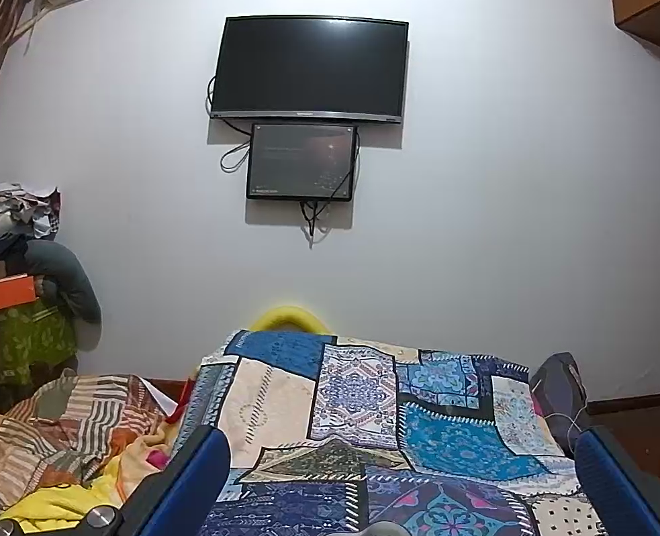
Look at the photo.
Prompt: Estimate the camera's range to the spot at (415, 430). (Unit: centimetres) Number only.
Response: 73.6

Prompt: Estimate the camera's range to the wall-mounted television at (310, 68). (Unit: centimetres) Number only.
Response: 145.5

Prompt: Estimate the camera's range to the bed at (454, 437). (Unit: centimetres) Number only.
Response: 73.5

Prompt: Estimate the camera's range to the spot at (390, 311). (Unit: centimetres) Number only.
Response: 164.5

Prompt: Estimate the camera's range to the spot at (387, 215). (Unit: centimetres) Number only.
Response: 159.3

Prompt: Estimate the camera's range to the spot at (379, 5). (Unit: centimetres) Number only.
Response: 148.0

